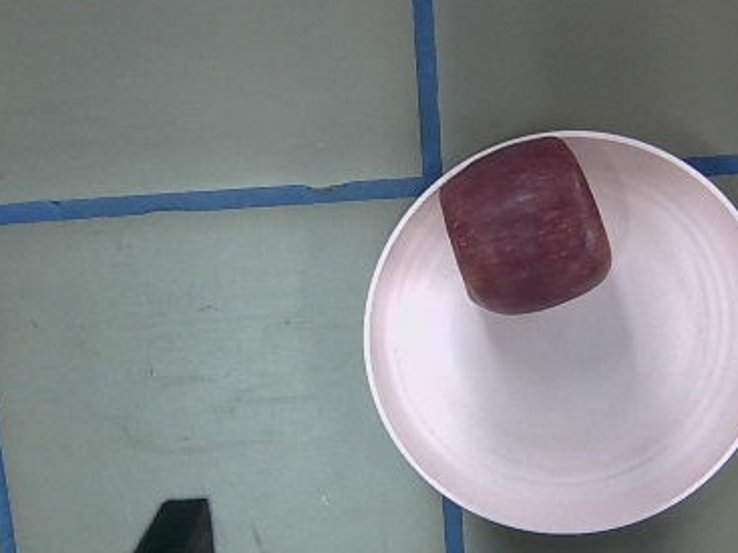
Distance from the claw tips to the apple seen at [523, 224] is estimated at 239 mm.
